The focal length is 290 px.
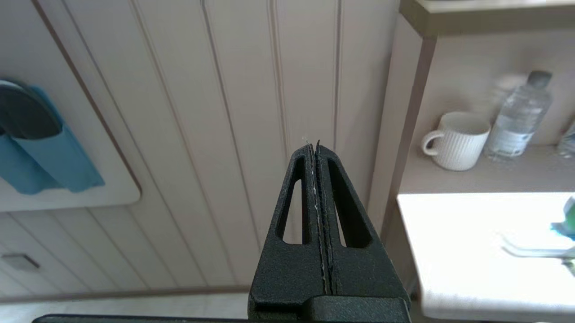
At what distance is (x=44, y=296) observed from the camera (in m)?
1.239

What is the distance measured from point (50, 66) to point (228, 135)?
1.245 feet

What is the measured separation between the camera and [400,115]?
47.5 cm

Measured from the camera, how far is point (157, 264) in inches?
41.34

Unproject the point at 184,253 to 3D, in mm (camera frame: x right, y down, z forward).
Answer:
(-354, 306, 1002)

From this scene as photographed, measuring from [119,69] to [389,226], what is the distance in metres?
0.644

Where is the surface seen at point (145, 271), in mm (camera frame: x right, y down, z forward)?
(-528, 398, 1083)

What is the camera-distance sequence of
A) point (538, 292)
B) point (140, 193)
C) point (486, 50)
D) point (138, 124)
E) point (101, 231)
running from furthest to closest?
point (101, 231), point (140, 193), point (138, 124), point (486, 50), point (538, 292)

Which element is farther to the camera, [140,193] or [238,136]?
[140,193]

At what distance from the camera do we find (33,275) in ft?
3.720

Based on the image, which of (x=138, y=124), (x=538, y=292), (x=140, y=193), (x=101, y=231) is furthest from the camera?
(x=101, y=231)

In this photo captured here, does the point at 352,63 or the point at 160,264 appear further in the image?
the point at 160,264

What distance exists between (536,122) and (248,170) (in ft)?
2.038

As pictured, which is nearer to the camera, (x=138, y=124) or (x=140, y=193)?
(x=138, y=124)

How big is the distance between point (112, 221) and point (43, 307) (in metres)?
0.747

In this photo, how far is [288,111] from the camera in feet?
2.147

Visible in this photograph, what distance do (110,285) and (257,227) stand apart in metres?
0.723

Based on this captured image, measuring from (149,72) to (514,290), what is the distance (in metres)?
0.737

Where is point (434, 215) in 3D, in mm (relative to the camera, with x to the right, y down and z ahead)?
(264, 92, 526)

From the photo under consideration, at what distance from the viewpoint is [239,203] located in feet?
2.779

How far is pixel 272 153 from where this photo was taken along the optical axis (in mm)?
729

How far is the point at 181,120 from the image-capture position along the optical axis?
673 mm

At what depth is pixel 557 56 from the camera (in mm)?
549
